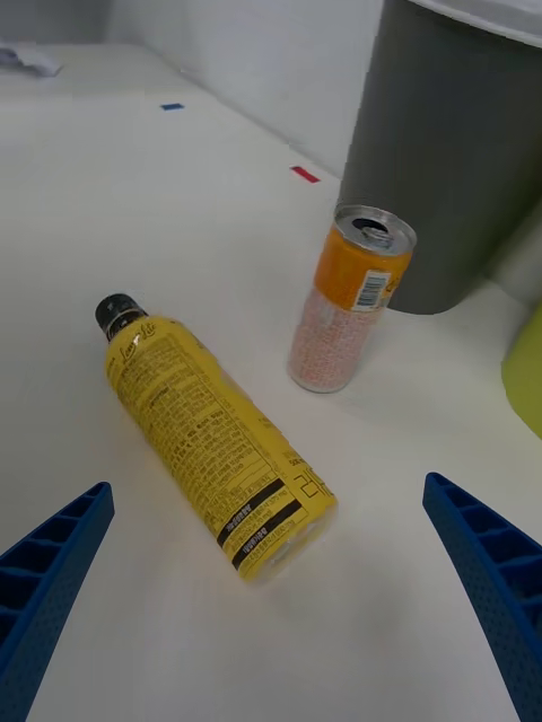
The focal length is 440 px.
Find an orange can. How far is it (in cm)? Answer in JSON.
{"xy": [360, 264], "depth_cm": 25.9}
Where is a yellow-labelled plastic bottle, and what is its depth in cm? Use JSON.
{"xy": [245, 482], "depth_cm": 22.0}
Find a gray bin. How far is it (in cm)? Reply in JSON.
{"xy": [454, 133], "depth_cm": 31.0}
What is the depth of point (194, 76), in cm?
77.4
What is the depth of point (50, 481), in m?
0.263
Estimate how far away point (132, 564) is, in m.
0.242
